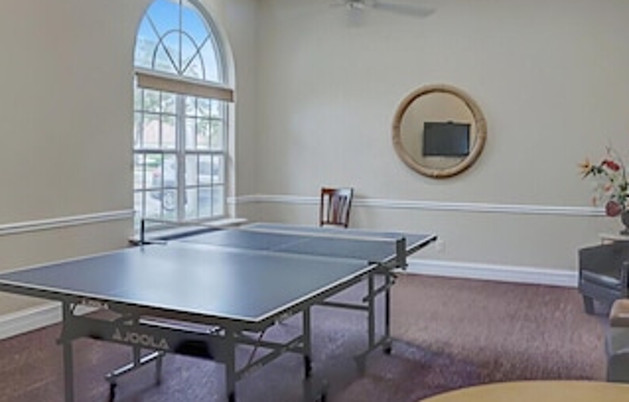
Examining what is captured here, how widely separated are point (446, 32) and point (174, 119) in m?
2.92

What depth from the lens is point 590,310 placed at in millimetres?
5045

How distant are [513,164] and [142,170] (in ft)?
11.8

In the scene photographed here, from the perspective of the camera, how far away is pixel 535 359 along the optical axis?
3.89 meters

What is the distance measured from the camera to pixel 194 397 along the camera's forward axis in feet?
10.6

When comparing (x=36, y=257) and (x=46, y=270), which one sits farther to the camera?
(x=36, y=257)

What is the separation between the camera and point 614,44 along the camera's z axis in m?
5.71

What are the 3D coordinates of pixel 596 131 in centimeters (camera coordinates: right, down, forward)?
(266, -68, 583)

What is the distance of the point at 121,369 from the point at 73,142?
1943mm

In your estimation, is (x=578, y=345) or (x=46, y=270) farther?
(x=578, y=345)

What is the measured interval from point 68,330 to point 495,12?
5082 millimetres

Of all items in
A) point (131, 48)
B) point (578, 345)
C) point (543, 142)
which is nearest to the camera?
point (578, 345)

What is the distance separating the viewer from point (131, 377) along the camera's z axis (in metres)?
3.47

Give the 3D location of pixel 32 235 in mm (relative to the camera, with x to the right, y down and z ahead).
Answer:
(-1996, 235, 4283)

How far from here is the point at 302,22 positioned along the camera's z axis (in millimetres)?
6850

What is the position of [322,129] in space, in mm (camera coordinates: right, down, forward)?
(80, -826, 6849)

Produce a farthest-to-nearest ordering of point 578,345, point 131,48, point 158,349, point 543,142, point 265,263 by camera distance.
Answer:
point 543,142 > point 131,48 > point 578,345 > point 265,263 > point 158,349

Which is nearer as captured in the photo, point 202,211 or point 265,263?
point 265,263

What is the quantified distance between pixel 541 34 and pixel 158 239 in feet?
13.9

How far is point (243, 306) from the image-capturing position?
2.23 meters

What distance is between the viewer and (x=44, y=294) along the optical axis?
245 centimetres

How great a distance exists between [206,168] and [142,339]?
4016 millimetres

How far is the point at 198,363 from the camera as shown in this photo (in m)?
3.75
